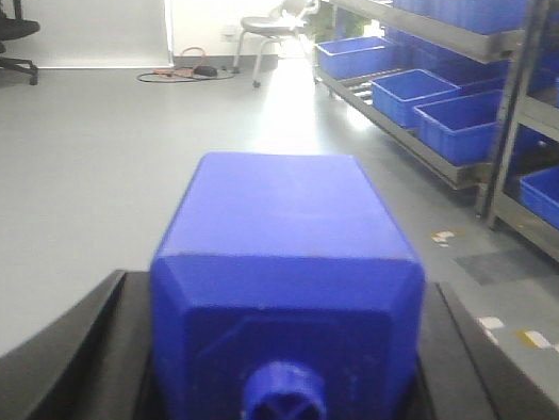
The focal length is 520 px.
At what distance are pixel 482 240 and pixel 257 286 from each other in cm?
217.1

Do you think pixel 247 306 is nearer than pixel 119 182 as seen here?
Yes

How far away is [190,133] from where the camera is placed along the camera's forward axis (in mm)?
2968

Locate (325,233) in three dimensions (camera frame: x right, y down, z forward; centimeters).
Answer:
(0.8, 0.4, 9.2)

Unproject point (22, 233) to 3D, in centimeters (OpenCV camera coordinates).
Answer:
(-99.5, 9.3, 203.3)

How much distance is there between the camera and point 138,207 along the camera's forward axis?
2241 mm

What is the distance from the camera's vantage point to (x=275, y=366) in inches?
3.18

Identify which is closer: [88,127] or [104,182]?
[104,182]

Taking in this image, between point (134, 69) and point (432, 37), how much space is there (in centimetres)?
259.5

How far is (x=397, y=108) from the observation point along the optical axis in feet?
8.111

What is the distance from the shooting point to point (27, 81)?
12.233ft

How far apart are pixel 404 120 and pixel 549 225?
2.775 feet

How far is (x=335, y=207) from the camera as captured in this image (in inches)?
3.98

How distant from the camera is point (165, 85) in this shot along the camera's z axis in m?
3.740

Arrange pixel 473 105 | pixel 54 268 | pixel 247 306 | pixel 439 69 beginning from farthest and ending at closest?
1. pixel 439 69
2. pixel 473 105
3. pixel 54 268
4. pixel 247 306

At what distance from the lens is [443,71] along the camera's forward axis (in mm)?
2829

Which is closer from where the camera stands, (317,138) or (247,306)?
(247,306)

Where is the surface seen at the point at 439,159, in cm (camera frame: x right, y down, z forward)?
(65.8, -20.9, 219.6)

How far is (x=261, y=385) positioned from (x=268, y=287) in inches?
0.58

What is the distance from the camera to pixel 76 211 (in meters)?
2.195

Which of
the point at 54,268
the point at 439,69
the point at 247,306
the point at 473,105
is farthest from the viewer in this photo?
the point at 439,69

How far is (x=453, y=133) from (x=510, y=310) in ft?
2.329

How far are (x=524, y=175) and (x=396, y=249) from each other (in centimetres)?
222.8
